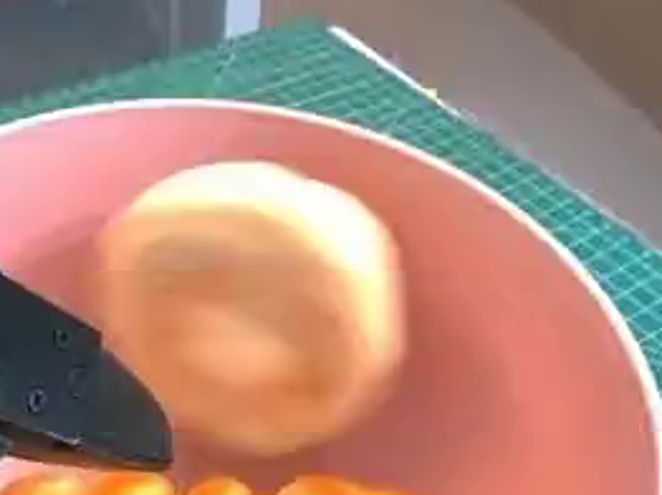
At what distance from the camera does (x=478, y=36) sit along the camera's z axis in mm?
1968

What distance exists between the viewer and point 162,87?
0.478 meters

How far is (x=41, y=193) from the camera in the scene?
274 millimetres

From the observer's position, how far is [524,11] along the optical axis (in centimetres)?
208.0

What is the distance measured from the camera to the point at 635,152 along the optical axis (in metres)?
1.721

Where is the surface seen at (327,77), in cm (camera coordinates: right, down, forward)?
(-0.3, -8.7, 50.4)

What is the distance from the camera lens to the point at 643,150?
5.676 ft

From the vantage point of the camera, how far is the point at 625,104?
1838 mm

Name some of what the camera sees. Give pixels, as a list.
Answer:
- bun (256, 306)

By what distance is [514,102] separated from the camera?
70.86 inches
